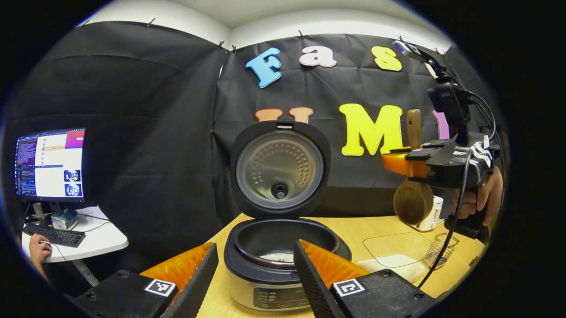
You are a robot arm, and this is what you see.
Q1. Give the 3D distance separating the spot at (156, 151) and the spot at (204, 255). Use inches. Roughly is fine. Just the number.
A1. 32

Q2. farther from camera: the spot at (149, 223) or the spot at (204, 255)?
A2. spot at (149, 223)

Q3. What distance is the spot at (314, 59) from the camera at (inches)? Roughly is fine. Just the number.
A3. 33

